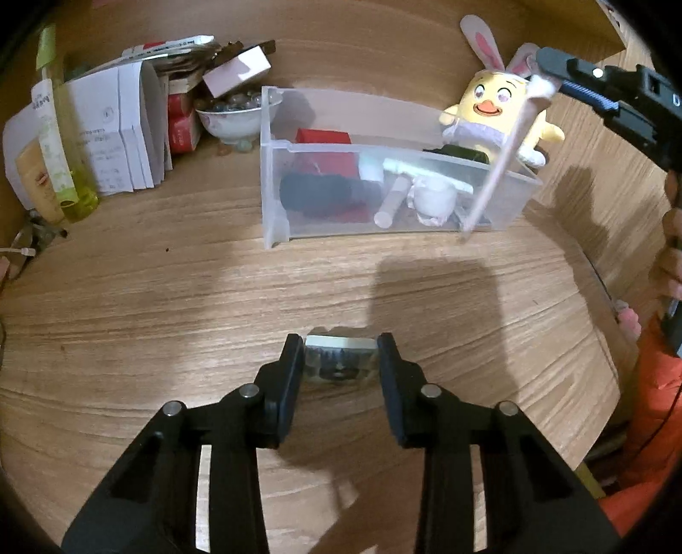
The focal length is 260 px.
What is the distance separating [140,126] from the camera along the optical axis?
14.7 centimetres

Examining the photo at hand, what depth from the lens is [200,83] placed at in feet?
0.685

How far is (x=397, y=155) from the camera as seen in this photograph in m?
0.145

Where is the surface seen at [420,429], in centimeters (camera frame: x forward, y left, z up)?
(6.4, -2.3, -4.5)

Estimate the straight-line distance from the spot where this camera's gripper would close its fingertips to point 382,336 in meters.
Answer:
0.025

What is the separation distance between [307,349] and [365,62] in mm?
395

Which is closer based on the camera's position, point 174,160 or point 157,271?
point 157,271

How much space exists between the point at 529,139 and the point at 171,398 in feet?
1.580

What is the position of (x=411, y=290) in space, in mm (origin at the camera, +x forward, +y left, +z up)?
(177, -50, -11)

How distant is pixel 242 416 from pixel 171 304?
110 mm

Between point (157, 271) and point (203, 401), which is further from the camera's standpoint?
point (157, 271)

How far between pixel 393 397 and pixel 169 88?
1.024ft

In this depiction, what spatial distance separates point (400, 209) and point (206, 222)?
152 mm

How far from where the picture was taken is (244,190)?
0.220 m

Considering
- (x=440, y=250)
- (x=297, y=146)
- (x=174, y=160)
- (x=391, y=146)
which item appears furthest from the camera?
(x=391, y=146)

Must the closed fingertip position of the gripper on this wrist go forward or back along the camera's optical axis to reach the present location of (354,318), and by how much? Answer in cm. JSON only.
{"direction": "forward", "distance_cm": 2.6}

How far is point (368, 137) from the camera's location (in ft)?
0.951

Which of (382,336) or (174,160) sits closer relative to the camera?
(382,336)

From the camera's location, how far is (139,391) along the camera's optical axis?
0.101 m

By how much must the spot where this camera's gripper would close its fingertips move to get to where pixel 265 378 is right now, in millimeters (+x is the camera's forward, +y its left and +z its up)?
(-45, 26, -2)

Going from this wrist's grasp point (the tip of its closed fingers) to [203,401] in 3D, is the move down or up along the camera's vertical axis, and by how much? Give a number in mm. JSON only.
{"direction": "down", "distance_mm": 30}

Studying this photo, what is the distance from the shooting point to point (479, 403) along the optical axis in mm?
129

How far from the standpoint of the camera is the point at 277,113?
0.782 feet

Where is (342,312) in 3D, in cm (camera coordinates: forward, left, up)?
(15.8, -0.1, -2.2)

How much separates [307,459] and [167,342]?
0.100m

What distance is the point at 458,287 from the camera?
186 mm

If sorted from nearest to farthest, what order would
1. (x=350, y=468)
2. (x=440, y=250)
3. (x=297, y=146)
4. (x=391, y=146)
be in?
(x=350, y=468), (x=297, y=146), (x=440, y=250), (x=391, y=146)
